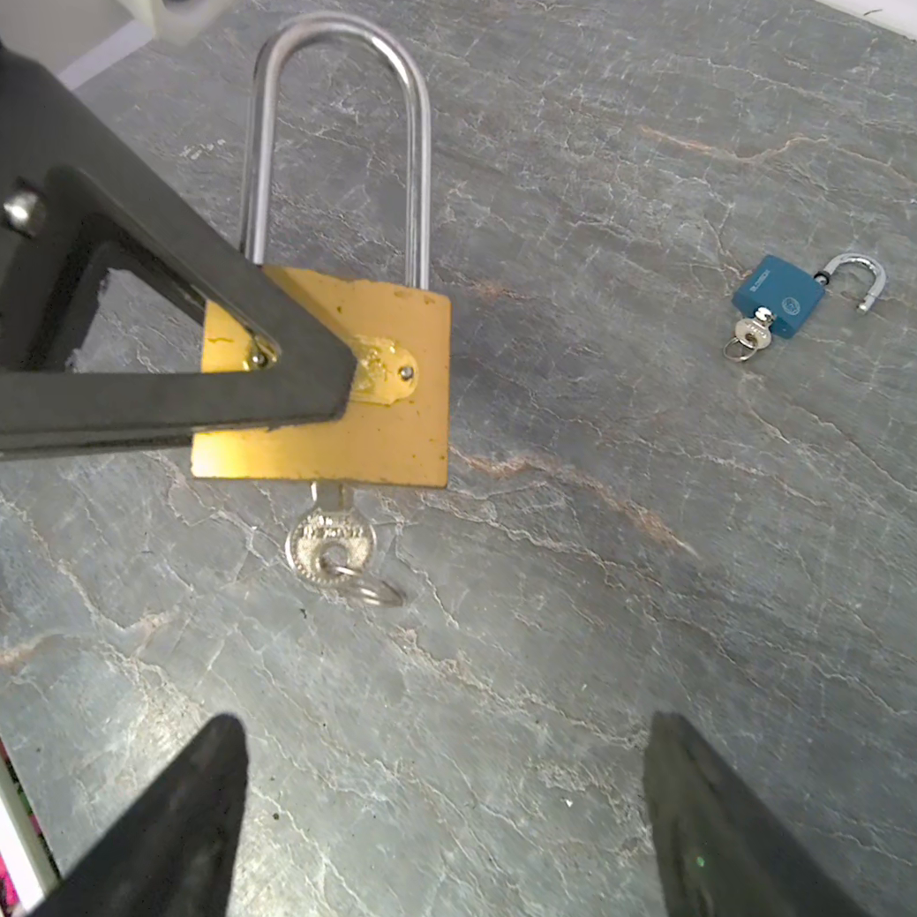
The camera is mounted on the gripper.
**Question:** Test item: indicate whether the brass padlock at (384,442) is located left or right of the gripper.
**Answer:** left

**Question:** lateral offset of the small blue padlock at (778,295) from the gripper fingers in mm?
**Answer:** right by 193 millimetres

**Question:** How far ahead of the fingertips is the small blue padlock at (778,295), measured along the gripper's pointing direction in mm?
**Answer:** about 263 millimetres

**Question:** Would the brass padlock at (384,442) remain out ahead of the end effector after it moves 27 millimetres forward? Yes or no?
**Answer:** yes

